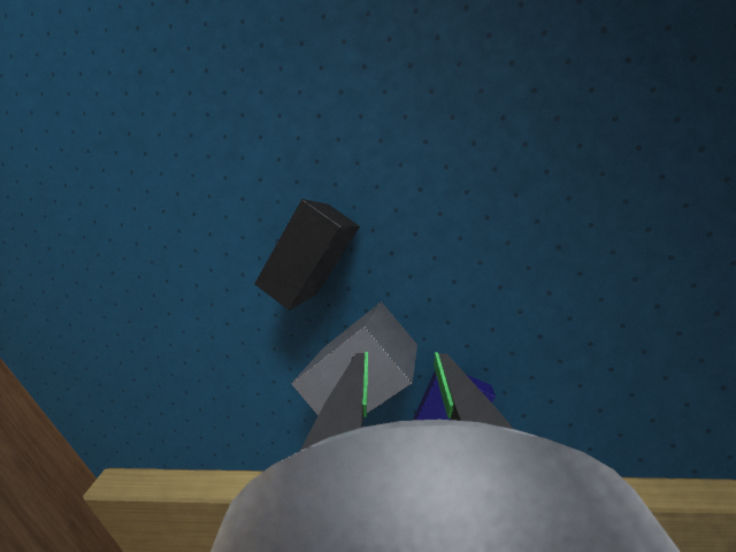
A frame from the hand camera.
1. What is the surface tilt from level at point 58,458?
90 deg
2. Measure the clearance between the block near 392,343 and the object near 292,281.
4.7 centimetres
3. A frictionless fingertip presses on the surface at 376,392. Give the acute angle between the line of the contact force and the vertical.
0 deg
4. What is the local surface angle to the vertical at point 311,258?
89 deg
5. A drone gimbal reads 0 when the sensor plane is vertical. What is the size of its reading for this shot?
74 deg
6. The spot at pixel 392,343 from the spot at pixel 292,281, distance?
9.5 centimetres
